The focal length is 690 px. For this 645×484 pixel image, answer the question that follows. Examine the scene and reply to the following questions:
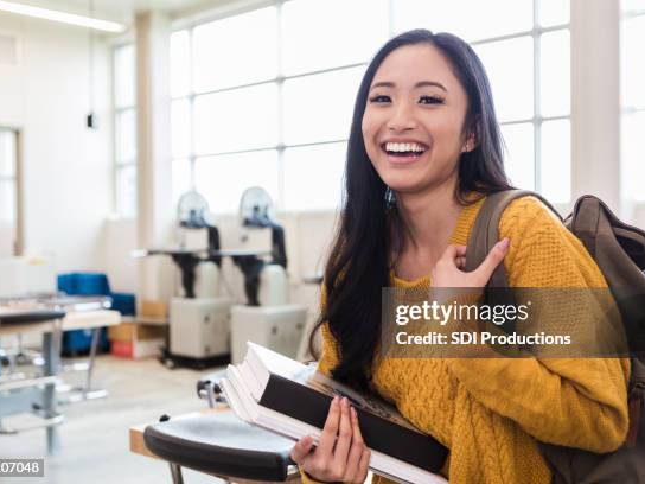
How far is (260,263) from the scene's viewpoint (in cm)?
632

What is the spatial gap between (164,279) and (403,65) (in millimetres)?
6661

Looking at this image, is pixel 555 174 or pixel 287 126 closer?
pixel 555 174

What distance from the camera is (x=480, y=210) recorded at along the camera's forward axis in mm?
1059

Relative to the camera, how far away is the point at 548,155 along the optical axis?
525 cm

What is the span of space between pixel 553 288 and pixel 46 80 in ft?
26.9

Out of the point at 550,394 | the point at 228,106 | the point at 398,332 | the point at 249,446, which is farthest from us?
the point at 228,106

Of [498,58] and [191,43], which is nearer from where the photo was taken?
[498,58]

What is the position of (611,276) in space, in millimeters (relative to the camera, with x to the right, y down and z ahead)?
(399, 48, 959)

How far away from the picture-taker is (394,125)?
43.8 inches

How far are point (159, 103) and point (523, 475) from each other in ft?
23.7

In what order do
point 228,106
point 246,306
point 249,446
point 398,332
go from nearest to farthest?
1. point 398,332
2. point 249,446
3. point 246,306
4. point 228,106

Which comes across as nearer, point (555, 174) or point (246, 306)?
point (555, 174)

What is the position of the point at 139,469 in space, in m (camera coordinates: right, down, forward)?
(-1.03, 1.27, 3.87)

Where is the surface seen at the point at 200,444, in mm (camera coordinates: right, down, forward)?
(-282, 468, 1597)

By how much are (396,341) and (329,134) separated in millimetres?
5583

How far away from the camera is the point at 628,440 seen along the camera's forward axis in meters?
0.95

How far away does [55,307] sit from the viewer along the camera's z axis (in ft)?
13.0

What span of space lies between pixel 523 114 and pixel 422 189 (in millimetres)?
4519

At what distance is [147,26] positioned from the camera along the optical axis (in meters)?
7.62

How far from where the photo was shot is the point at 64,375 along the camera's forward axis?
21.5 feet

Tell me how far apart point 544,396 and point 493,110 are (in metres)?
0.49

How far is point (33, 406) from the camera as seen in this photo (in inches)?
161
